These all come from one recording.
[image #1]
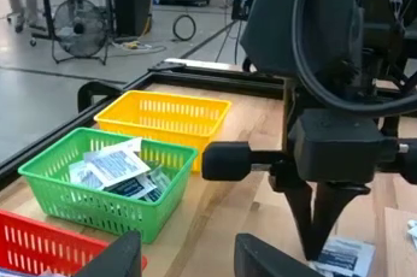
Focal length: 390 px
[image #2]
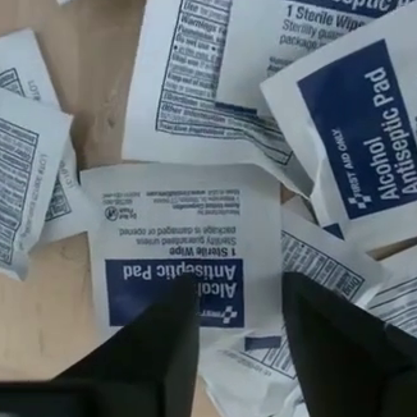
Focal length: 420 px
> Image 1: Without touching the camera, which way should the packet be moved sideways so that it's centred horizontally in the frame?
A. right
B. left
B.
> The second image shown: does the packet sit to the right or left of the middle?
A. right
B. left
A.
